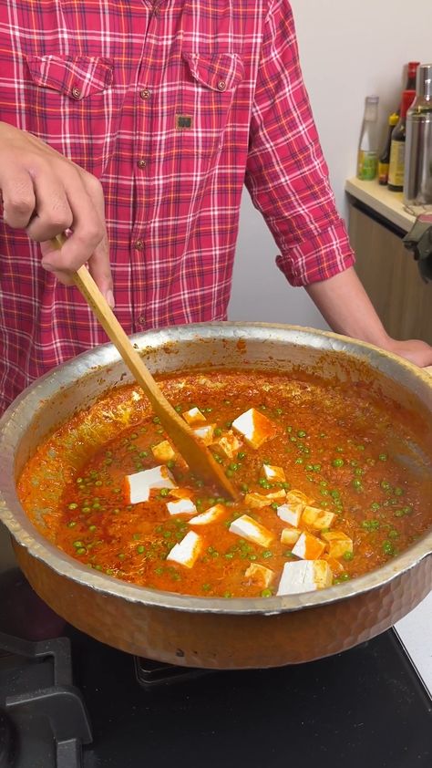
* **the shirt cuff span:** 0.1 m
* **longest extent of the pocket flap seen at (71, 74):** 0.1 m
* **deeper object, the pocket flap seen at (71, 74) vs the paneer cube seen at (304, 576):** the pocket flap
